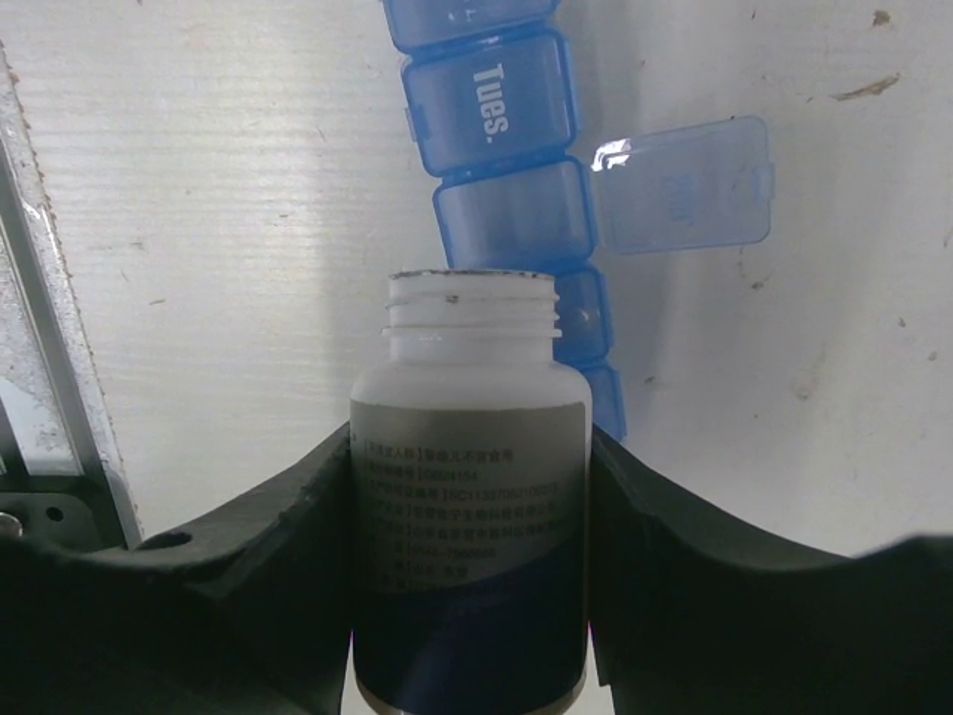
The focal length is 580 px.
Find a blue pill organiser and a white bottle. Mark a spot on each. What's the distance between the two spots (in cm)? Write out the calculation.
Blue pill organiser: at (487, 75), depth ≈ 13.3 cm
White bottle: at (471, 428), depth ≈ 9.9 cm
Gap across the image ≈ 7.7 cm
Depth gap = 13.3 - 9.9 = 3.4 cm
Straight-line distance = sqrt(gap across the image^2 + depth gap^2) = sqrt(7.7^2 + 3.4^2) = 8.4 cm
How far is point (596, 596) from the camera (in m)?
0.117
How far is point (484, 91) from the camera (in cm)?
13.4
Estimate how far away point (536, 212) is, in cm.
14.7
